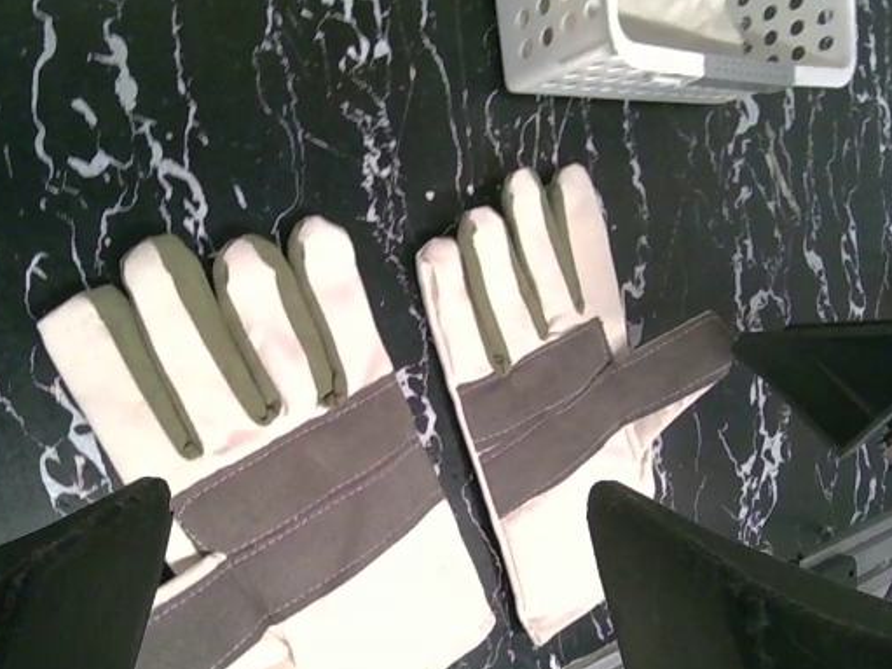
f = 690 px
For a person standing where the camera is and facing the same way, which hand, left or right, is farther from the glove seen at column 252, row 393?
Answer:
right
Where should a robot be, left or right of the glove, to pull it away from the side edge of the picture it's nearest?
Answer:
right
